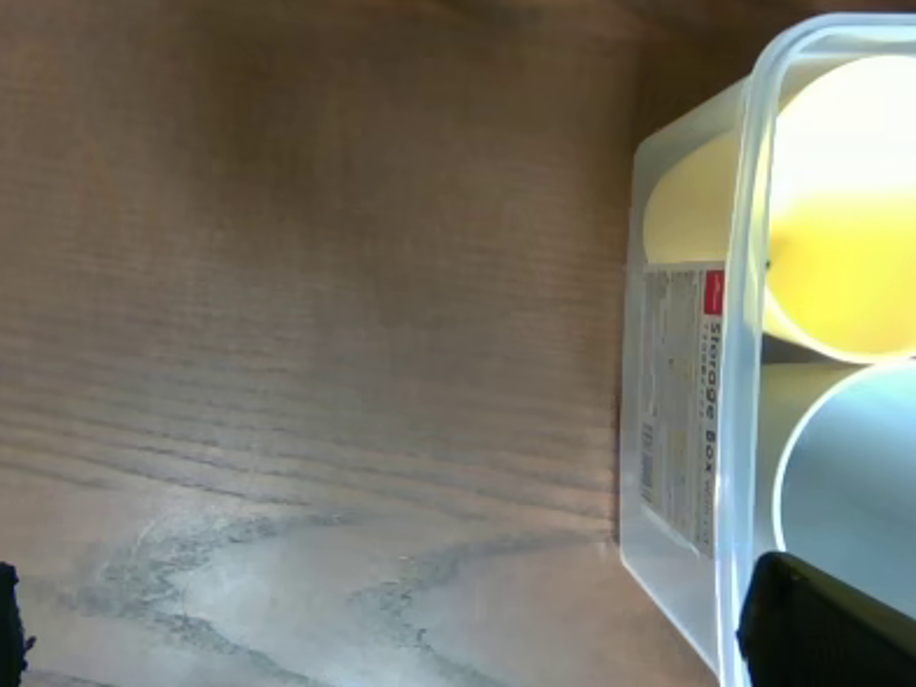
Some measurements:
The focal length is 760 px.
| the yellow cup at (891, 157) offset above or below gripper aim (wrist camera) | 2.2 cm up |
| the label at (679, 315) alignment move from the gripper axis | 9.3 cm right; 2.3 cm down |
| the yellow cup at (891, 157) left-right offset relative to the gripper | 15.1 cm right |
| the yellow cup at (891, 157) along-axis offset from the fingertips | 14.5 cm |
